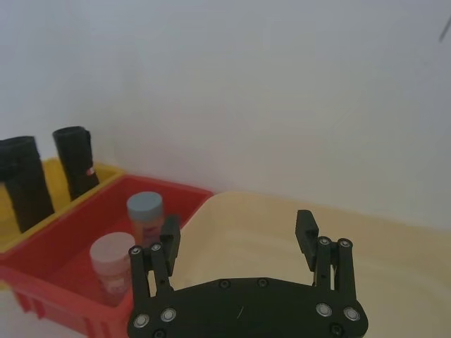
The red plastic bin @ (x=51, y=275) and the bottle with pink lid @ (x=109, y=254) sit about 0.14 m from each other.
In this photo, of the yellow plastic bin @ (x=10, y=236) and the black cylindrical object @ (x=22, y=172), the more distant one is the yellow plastic bin.
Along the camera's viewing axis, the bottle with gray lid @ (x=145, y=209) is 0.38 m out.
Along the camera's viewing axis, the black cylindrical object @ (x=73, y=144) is 0.41 m out.
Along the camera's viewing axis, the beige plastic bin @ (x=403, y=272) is 0.38 m out.
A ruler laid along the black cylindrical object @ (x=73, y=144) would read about 0.10 m.
